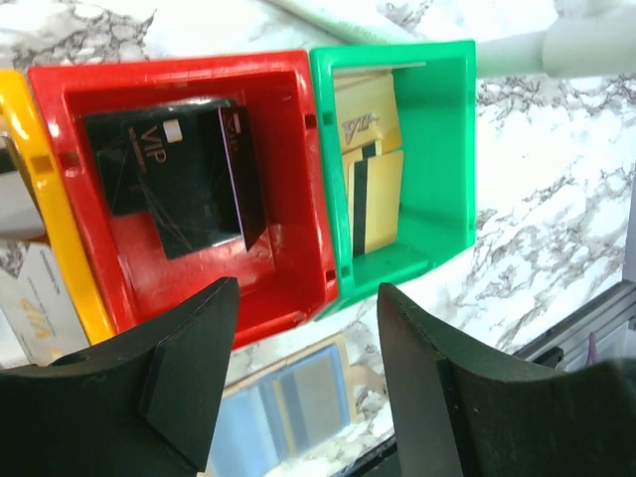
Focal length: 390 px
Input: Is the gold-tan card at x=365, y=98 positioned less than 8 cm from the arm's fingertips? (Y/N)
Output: N
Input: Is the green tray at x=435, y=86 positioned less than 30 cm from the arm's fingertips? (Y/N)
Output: Y
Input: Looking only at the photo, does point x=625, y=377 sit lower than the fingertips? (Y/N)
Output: Y
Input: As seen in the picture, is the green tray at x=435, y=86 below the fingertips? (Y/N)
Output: N
